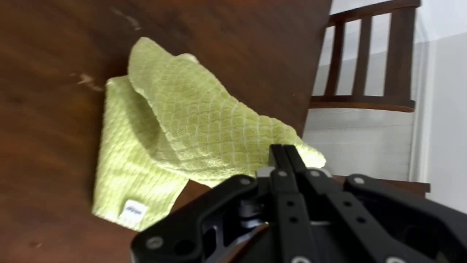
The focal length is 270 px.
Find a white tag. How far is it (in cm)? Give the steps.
Location: (135, 209)
Edge pixels: (123, 207), (143, 215)
Apparent span = sqrt((143 - 123)^2 + (215 - 207)^2) = 22 px
Actual span ≈ 3.1 cm
Depth = focal length * actual span / apparent span = 270 * 3.1 / 22 = 38.0 cm
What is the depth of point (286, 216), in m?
0.091
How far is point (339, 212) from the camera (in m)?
0.093
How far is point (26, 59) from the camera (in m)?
0.322
